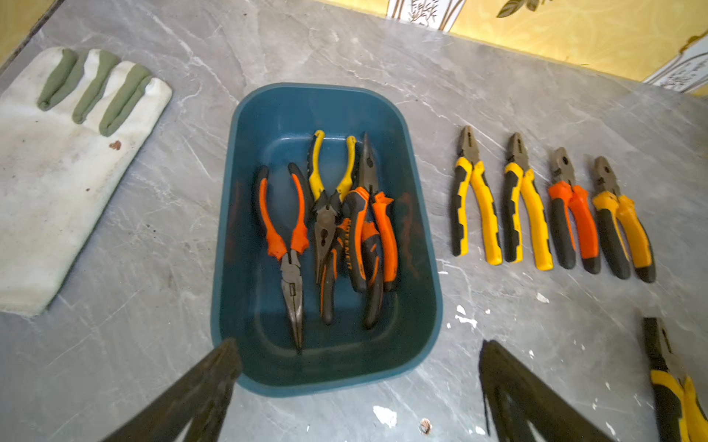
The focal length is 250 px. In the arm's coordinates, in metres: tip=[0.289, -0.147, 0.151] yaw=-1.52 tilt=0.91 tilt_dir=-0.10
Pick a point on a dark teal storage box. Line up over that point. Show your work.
Dark teal storage box: at (347, 355)
Spot straight below the gripper: (326, 341)
Gap right in the image ≈ 0.020 m
Gap up in the image ≈ -0.010 m
Image right, in the arm's axes = (cos(yaw), sin(yaw)) = (cos(-1.52), sin(-1.52)) = (0.051, -0.999)
Image up, in the arm's axes = (-sin(yaw), cos(yaw)) = (0.999, 0.051)
Move = gap right × image right + gap up × image up = 0.020 × (0.051, -0.999) + (-0.010) × (0.999, 0.051) = (-0.009, -0.020) m
Goal = tip + move = (0.289, -0.147) + (-0.009, -0.020) = (0.280, -0.167) m
Length of the move = √((-0.009)² + (-0.020)²) = 0.022 m
Lined up before the move (within 0.02 m)? 0.022 ≥ 0.02, so no
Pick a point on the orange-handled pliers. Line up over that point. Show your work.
Orange-handled pliers: at (286, 255)
Spot straight below the gripper: (326, 341)
Gap right in the image ≈ -0.042 m
Gap up in the image ≈ 0.068 m
Image right, in the arm's axes = (cos(yaw), sin(yaw)) = (cos(-1.52), sin(-1.52)) = (0.051, -0.999)
Image up, in the arm's axes = (-sin(yaw), cos(yaw)) = (0.999, 0.051)
Move = gap right × image right + gap up × image up = -0.042 × (0.051, -0.999) + 0.068 × (0.999, 0.051) = (0.066, 0.045) m
Goal = tip + move = (0.289, -0.147) + (0.066, 0.045) = (0.355, -0.102) m
Length of the move = √(0.066² + 0.045²) = 0.080 m
Lined up before the move (within 0.02 m)? 0.080 ≥ 0.02, so no
